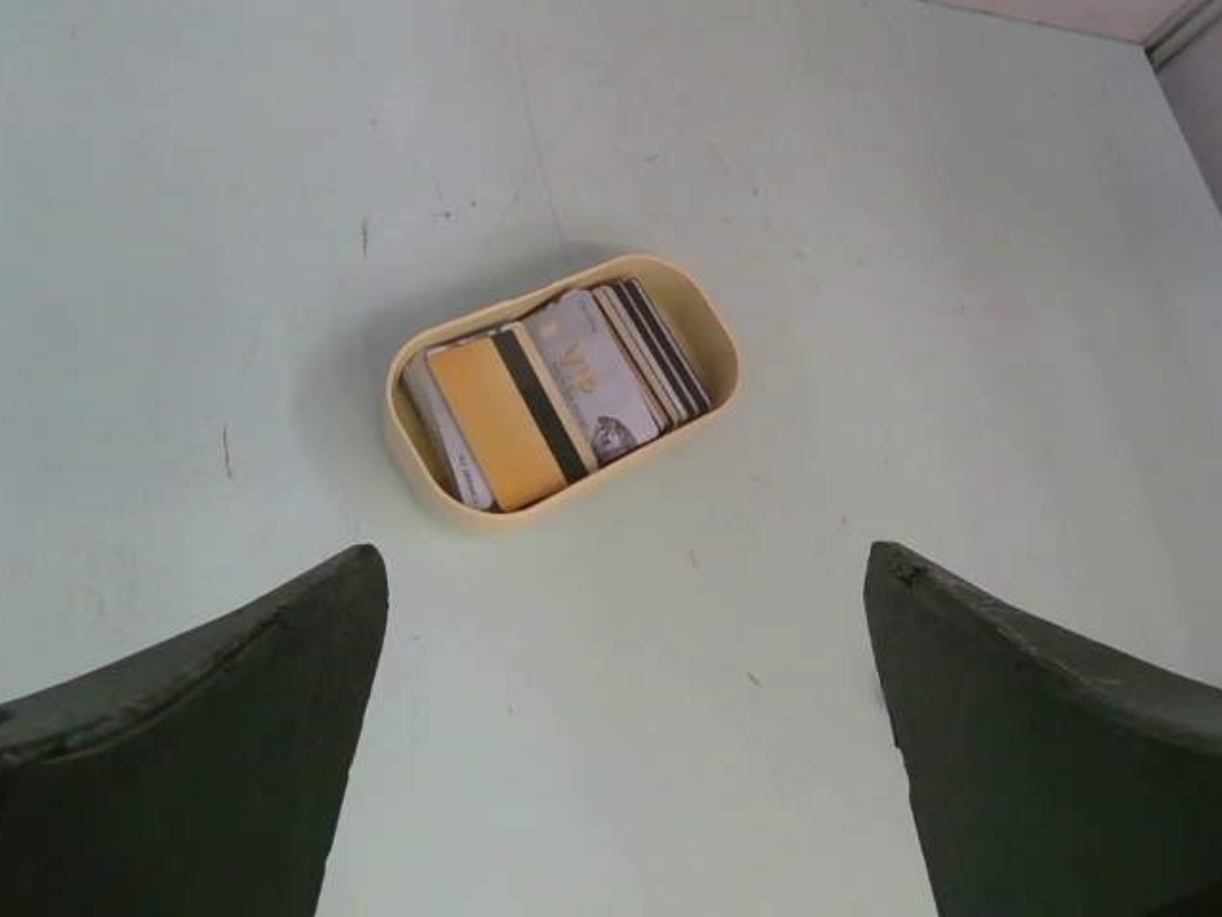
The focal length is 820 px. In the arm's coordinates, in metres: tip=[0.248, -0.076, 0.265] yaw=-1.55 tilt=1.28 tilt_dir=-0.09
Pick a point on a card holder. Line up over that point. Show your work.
Card holder: at (686, 310)
Spot straight below the gripper: (434, 701)
Error right in the image ≈ 0.118 m
Error up in the image ≈ 0.213 m
Image right, in the arm's axes = (cos(yaw), sin(yaw)) = (cos(-1.55), sin(-1.55)) = (0.021, -1.000)
Image up, in the arm's axes = (-sin(yaw), cos(yaw)) = (1.000, 0.021)
Move = error right · image right + error up · image up = 0.118 · (0.021, -1.000) + 0.213 · (1.000, 0.021) = (0.215, -0.114) m
Target = tip + move = (0.248, -0.076) + (0.215, -0.114) = (0.463, -0.190) m
Distance to move = √(0.215² + (-0.114)²) = 0.243 m
Lined up already (within 0.02 m)? 0.243 ≥ 0.02, so no
